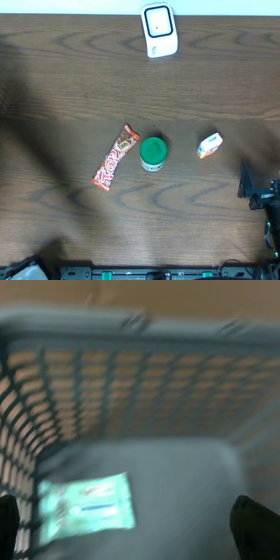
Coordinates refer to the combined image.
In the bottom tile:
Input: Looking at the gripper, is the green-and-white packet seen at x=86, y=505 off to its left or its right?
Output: Left, I think.
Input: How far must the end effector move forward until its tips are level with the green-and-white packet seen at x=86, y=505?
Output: That'd be 220 mm.
